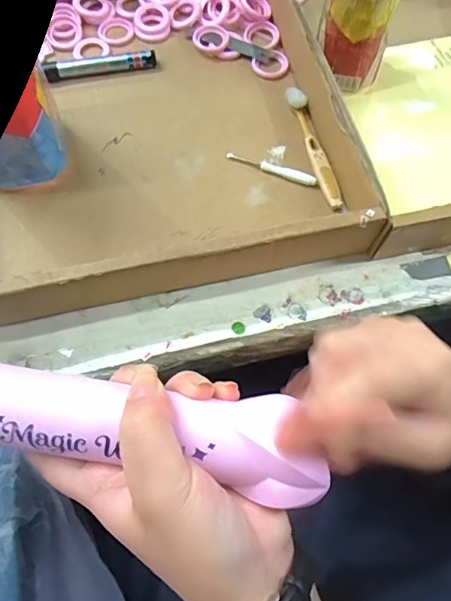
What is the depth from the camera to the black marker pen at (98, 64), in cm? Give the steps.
Edge pixels: (43, 73), (156, 57)
Actual size across the view ≈ 11.4 cm
Size in pixels = √((156 - 43)² + (73 - 57)²) = 114 px
Focal length ≈ 480 px
Distance = focal length · actual size / size in pixels = 480 · 11.4 / 114 = 48.0 cm
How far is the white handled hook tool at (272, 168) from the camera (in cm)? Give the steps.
Edge pixels: (226, 154), (317, 183)
Actual size across the view ≈ 8.8 cm
Size in pixels = √((317 - 226)² + (183 - 154)²) = 96 px
Distance = focal length · actual size / size in pixels = 480 · 8.8 / 96 = 44.0 cm
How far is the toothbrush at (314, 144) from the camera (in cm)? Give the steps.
Edge pixels: (292, 87), (339, 210)
Actual size across the view ≈ 12.3 cm
Size in pixels = √((339 - 292)² + (210 - 87)²) = 132 px
Distance = focal length · actual size / size in pixels = 480 · 12.3 / 132 = 44.7 cm
